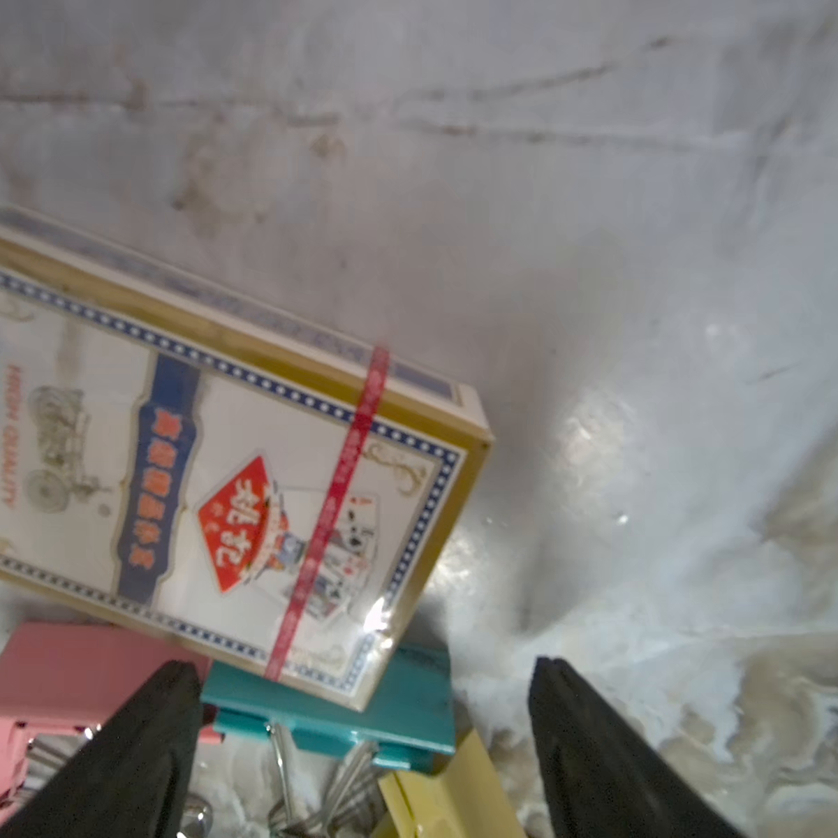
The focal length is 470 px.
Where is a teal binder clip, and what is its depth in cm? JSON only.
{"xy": [407, 723], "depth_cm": 9.4}
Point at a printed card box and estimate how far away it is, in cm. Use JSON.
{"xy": [137, 411], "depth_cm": 7.2}
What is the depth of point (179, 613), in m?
0.09
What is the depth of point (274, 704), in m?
0.09
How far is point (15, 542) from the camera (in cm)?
8.4
